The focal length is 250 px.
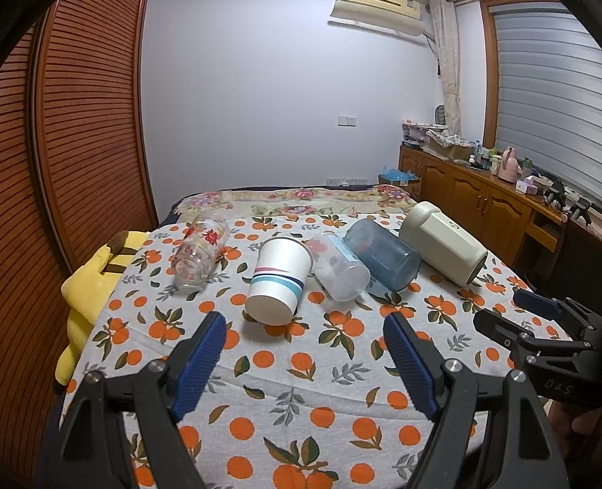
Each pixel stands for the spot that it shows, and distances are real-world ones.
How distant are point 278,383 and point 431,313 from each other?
0.675 ft

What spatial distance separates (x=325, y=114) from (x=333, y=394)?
2190 mm

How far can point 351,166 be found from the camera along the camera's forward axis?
225.0 centimetres

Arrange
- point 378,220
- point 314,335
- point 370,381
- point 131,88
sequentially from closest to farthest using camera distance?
point 370,381, point 314,335, point 378,220, point 131,88

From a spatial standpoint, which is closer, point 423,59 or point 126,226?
point 126,226

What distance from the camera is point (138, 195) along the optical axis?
1.016 meters

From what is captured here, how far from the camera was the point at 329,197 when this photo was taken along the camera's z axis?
1407mm

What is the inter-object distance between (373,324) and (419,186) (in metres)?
2.010

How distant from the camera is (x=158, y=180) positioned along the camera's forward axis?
1983 millimetres

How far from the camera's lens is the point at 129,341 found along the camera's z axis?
0.706 ft

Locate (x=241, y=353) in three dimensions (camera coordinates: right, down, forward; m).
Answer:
(-0.059, 0.108, 0.226)

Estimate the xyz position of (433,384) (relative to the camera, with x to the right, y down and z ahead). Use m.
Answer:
(0.044, 0.046, 0.064)

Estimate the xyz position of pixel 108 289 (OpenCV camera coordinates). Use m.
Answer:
(-0.410, 0.093, 0.404)

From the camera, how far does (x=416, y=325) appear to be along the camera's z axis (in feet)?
0.851

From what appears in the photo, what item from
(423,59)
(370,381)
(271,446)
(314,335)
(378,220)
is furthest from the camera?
(423,59)

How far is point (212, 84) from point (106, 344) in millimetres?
2106

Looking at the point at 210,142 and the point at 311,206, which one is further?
the point at 210,142

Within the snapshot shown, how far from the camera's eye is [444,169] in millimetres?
1631

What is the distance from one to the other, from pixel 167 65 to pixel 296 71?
1.121 meters

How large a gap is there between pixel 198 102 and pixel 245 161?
0.689 metres

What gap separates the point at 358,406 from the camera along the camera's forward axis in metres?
0.178

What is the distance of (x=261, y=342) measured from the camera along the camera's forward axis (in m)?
0.241

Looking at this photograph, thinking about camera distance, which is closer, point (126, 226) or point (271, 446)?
point (271, 446)
